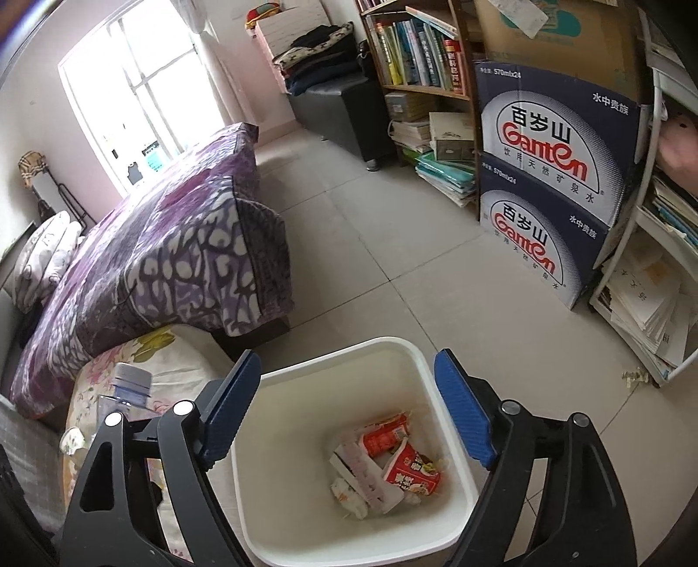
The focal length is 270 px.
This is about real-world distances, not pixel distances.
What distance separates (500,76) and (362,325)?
0.625m

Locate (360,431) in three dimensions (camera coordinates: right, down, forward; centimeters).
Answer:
(1.9, 25.3, 41.6)

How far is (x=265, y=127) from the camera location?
194.8cm

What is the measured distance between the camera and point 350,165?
3.896 ft

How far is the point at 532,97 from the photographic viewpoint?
1.001 ft

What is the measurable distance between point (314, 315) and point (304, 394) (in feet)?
1.226

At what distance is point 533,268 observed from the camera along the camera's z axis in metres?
0.543

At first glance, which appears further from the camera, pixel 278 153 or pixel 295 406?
pixel 278 153

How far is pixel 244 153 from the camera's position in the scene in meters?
0.734

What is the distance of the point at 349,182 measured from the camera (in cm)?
107.3

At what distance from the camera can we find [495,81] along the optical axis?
0.360 metres

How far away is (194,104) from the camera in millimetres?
1646

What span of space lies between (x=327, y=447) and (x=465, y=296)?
0.435m

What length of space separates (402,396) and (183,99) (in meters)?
2.608

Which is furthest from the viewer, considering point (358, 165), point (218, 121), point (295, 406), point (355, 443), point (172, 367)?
point (218, 121)

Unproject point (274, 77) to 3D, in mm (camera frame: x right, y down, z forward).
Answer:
(-619, -1721, 1677)

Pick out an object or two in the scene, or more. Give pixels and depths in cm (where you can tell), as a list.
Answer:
- bright window (144, 100)
- purple patterned blanket (174, 271): 41.5 cm
- wooden bookshelf (418, 57)
- tiled floor (371, 271): 71.6 cm

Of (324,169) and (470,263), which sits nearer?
(470,263)
